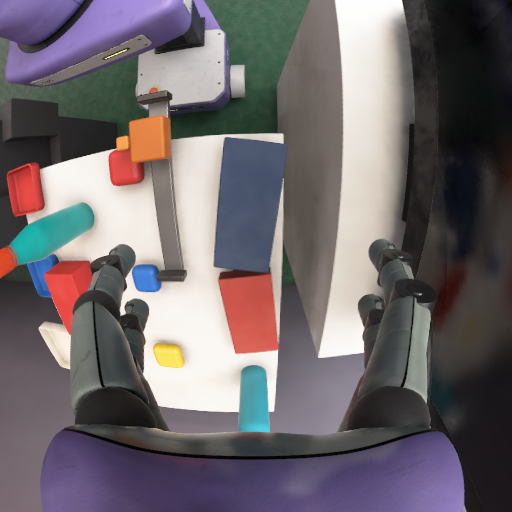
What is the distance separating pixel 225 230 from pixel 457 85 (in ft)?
1.053

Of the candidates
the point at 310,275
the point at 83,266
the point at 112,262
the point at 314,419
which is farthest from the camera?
the point at 314,419

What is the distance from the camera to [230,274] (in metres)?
0.366

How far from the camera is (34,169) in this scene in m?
0.281

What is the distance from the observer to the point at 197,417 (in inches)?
23.33

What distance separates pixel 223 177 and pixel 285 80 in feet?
2.022

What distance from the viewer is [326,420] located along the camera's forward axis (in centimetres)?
57.3

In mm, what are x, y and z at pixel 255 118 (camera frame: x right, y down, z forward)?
(-2, -606, 957)

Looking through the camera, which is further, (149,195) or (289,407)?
(289,407)

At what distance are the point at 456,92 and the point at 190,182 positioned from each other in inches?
13.35

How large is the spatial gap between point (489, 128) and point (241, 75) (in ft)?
3.005

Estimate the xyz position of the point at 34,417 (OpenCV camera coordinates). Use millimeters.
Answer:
(-754, 550, 445)

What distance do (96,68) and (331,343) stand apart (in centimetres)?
57.0

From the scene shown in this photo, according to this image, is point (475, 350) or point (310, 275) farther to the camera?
point (310, 275)

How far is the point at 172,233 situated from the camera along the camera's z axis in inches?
13.53

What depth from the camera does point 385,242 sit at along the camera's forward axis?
0.118 metres

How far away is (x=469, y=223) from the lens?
153 mm

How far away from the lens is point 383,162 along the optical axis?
27.5 centimetres

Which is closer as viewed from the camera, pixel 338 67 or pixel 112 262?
pixel 112 262

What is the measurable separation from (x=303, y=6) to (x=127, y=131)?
1.058m

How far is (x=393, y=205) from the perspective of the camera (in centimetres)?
29.9

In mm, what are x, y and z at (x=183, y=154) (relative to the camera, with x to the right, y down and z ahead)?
(-101, -141, 308)

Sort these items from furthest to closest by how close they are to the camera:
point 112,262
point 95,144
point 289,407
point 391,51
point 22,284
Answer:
point 22,284, point 95,144, point 289,407, point 391,51, point 112,262
